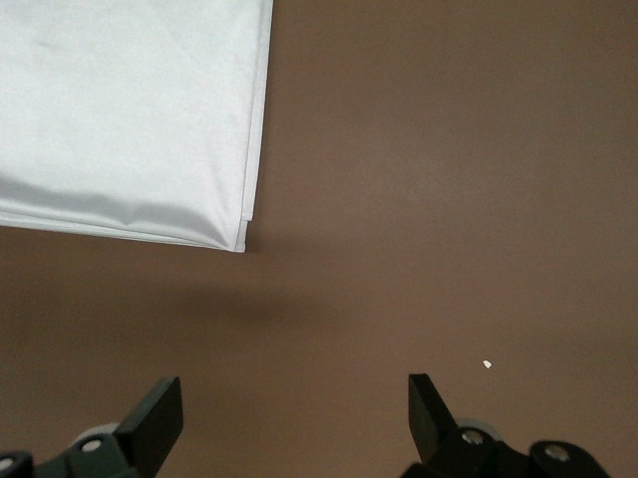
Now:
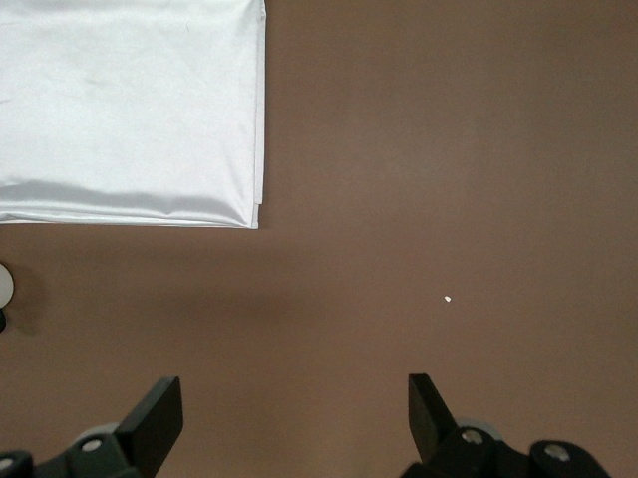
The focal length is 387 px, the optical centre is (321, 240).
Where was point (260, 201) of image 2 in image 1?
[250, 217]
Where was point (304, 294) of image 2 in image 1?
[298, 342]
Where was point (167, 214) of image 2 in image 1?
[127, 224]
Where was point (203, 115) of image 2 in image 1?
[184, 98]
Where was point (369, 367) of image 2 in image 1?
[376, 445]
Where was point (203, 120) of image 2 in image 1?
[184, 105]
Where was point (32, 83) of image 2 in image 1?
out of view
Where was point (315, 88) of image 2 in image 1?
[334, 72]
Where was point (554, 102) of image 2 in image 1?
out of view
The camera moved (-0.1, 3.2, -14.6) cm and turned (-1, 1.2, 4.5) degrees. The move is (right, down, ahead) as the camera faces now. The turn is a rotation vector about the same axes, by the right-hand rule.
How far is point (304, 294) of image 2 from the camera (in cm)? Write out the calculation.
Match in image 1: (298, 342)
Lens distortion: small
Corrected for the turn = (298, 342) rotated by (1, -1.2, -4.5) degrees = (298, 337)
Parallax in y = 337 − 294 = 43 px
Pixels from centre = 337 − 240 = 97 px
Depth = (focal length × move down − pixels from centre × move ahead) / parallax = (387 × 3.2 − 97 × (-14.6)) / 43 = (1238.4 − (-1416.2)) / 43 = 2654.6 / 43 = 61.7 cm
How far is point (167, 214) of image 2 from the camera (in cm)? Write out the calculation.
Match in image 1: (127, 224)
Lens distortion: small
Corrected for the turn = (127, 224) rotated by (1, -1.2, -4.5) degrees = (116, 233)
Parallax in x = 116 − 167 = -51 px
Pixels from centre = 116 − 321 = -205 px
Depth = (focal length × move right − pixels from centre × move ahead) / parallax = (387 × (-0.1) − (-205) × (-14.6)) / (-51) = (-38.7 − 2993) / (-51) = -3031.7 / (-51) = 59.4 cm
